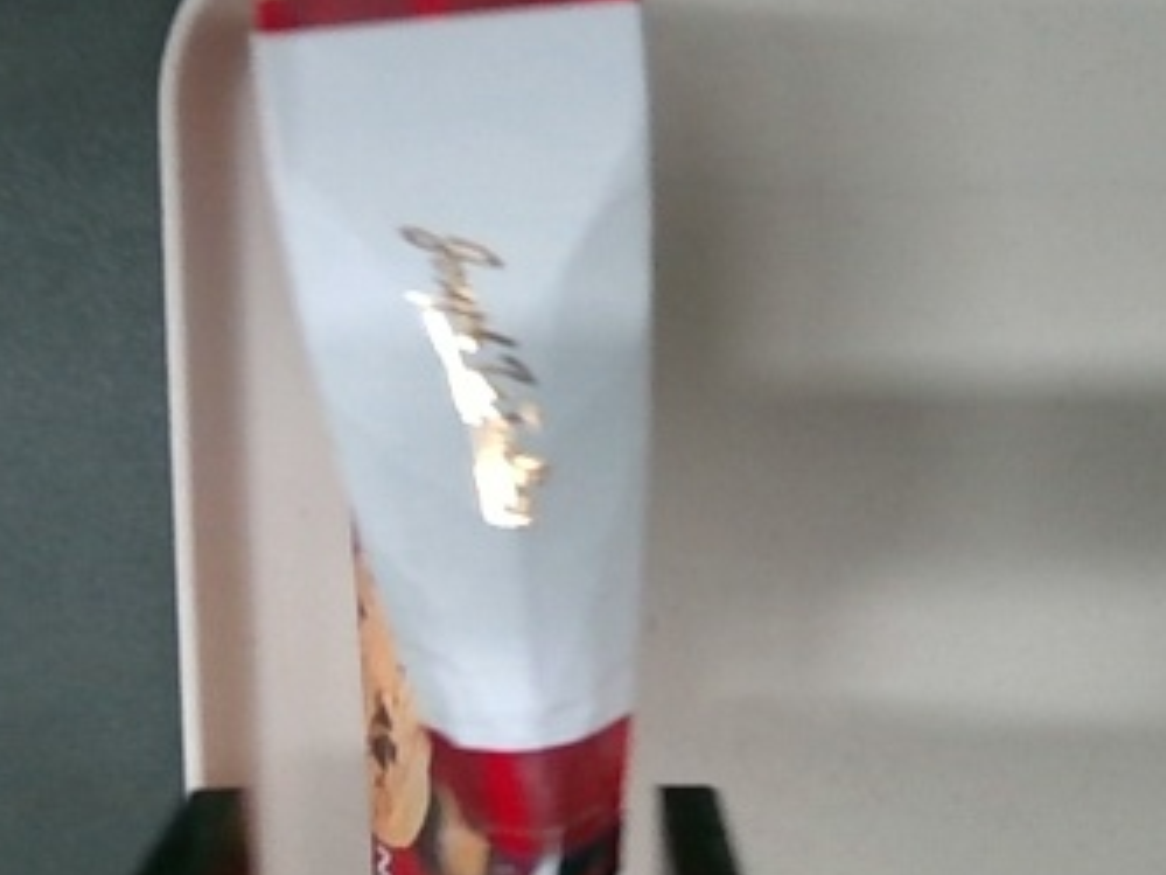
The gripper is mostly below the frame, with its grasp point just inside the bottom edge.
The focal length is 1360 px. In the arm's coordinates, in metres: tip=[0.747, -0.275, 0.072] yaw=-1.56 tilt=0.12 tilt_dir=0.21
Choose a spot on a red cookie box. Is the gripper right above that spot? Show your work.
Red cookie box: pixel (477, 421)
Spot straight below the gripper: (437, 834)
Gap right in the image ≈ 0.008 m
Gap up in the image ≈ 0.052 m
Image right, in the arm's axes = (cos(yaw), sin(yaw)) = (cos(-1.56), sin(-1.56)) = (0.011, -1.000)
Image up, in the arm's axes = (-sin(yaw), cos(yaw)) = (1.000, 0.011)
Move = gap right · image right + gap up · image up = 0.008 · (0.011, -1.000) + 0.052 · (1.000, 0.011) = (0.052, -0.007) m
Goal = tip + move = (0.747, -0.275) + (0.052, -0.007) = (0.799, -0.282) m
Distance to move = √(0.052² + (-0.007)²) = 0.052 m
Lined up (within 0.02 m)? 0.052 ≥ 0.02, so no
